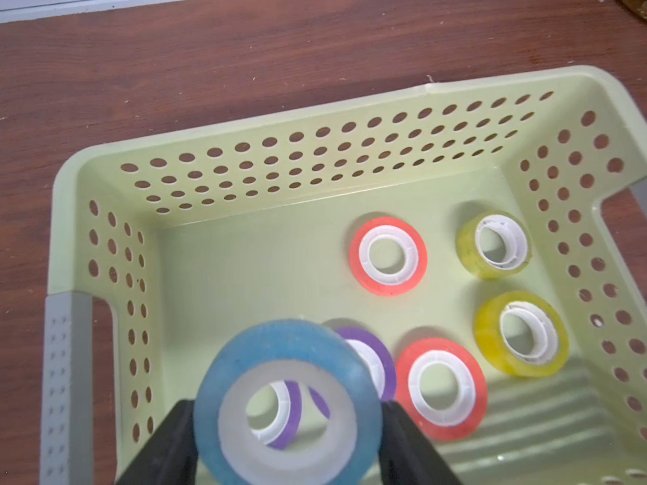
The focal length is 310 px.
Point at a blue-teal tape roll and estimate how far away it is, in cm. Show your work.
Pixel: (341, 460)
Endpoints: (195, 402), (379, 402)
Apparent size = 379 − 195 = 184 px
Real size ≈ 4.7 cm
Depth = focal length × real size ÷ apparent size = 310 × 4.7 ÷ 184 = 7.9 cm
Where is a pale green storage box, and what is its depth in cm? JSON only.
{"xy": [204, 224], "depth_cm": 22.3}
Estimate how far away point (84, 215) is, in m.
0.148
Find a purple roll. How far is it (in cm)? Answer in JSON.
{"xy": [375, 352], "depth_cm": 19.8}
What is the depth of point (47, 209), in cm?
23.9
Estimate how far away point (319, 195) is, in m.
0.233
